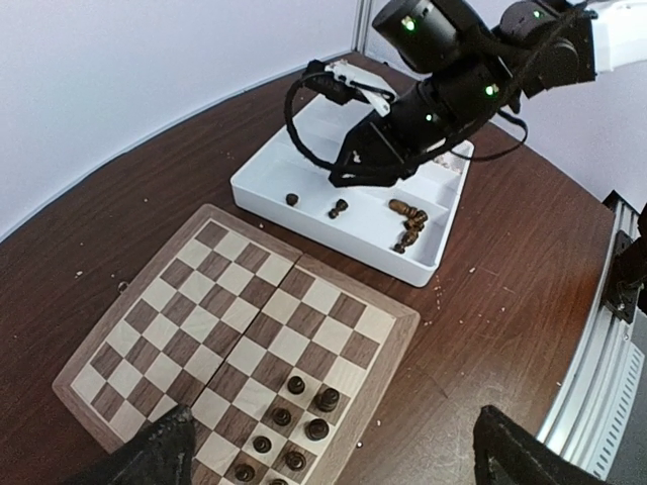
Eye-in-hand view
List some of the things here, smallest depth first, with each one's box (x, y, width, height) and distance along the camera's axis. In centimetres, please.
1. dark brown chess piece: [284, 451, 22, 20], 25.1 cm
2. dark brown chess piece: [253, 437, 19, 17], 25.4 cm
3. dark brown chess piece: [316, 388, 24, 24], 25.9 cm
4. dark brown chess piece: [305, 418, 25, 24], 26.6 cm
5. dark brown chess piece: [272, 408, 19, 18], 26.7 cm
6. dark brown chess piece: [287, 376, 18, 19], 27.9 cm
7. wooden chessboard: [54, 206, 366, 279], 30.4 cm
8. dark brown chess piece: [393, 229, 27, 25], 40.9 cm
9. dark brown chess piece: [403, 218, 22, 14], 42.5 cm
10. dark brown chess piece: [411, 209, 18, 15], 43.0 cm
11. white plastic tray: [230, 96, 239, 191], 45.6 cm

